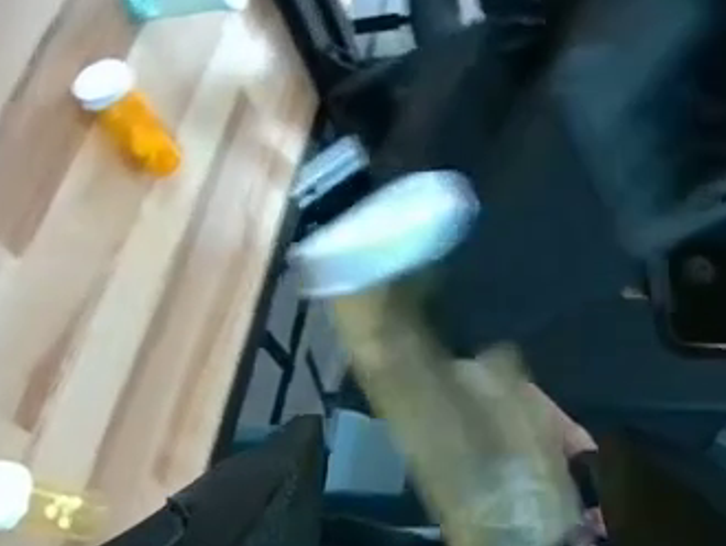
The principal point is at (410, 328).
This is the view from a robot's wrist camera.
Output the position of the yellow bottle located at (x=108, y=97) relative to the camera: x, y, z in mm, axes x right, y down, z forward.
-144, -110, 339

